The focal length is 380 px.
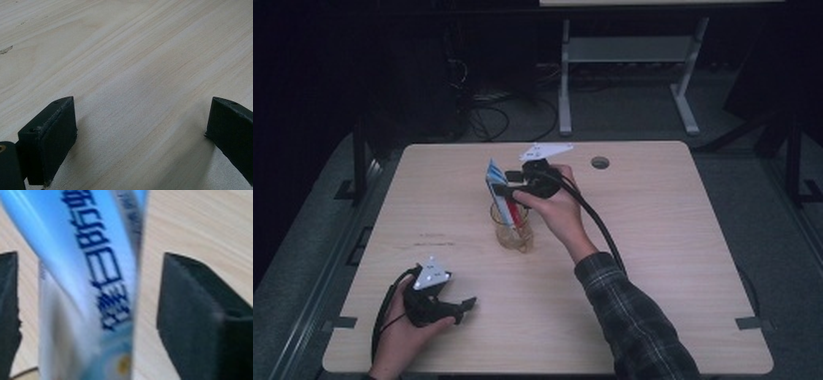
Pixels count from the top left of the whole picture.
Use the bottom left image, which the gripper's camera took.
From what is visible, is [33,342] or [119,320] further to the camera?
[33,342]

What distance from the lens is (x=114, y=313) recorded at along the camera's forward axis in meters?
0.081

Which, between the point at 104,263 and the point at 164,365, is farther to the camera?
the point at 164,365

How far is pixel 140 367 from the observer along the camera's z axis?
0.266 meters

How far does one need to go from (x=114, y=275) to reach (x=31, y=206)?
0.027 m

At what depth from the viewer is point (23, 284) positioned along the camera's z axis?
316 mm

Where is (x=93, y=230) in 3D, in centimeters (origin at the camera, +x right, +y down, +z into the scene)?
(-0.8, -1.4, 9.5)

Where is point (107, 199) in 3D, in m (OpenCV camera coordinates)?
(-0.005, -0.022, 0.098)

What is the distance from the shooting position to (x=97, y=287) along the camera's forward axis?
0.090 metres

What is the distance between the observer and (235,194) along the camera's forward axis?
1.324ft

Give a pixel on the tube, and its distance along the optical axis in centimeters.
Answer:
[85, 273], 9.3 centimeters

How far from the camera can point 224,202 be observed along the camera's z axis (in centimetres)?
39.3

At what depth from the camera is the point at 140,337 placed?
0.282m

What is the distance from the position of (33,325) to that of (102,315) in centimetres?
21.8

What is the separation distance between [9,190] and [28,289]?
9.26 inches

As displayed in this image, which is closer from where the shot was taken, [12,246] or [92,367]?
[92,367]

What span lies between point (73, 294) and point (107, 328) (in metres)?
0.011

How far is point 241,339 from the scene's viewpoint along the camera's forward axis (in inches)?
3.01
